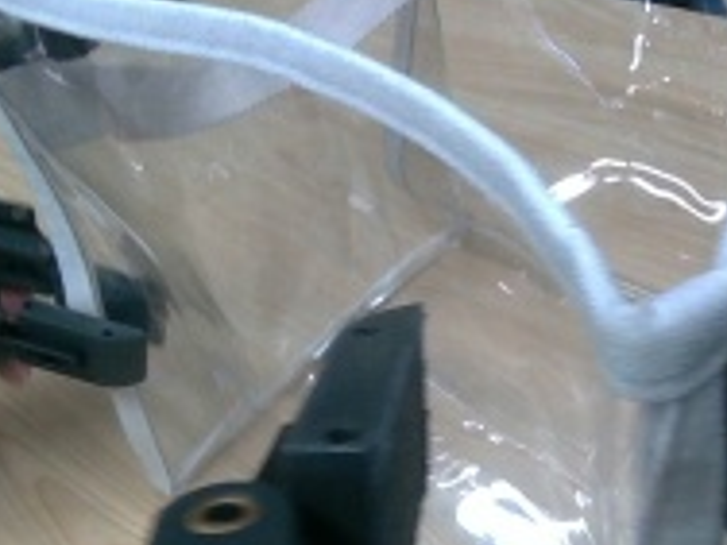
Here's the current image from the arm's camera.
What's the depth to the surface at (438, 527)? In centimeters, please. 30.6 cm.
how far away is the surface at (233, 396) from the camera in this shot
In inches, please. 14.3 in.
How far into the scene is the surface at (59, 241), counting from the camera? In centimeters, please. 28.8 cm.
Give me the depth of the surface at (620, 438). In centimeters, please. 31.4 cm.
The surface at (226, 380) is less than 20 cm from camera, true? No.
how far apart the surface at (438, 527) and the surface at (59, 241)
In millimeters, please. 163 mm.
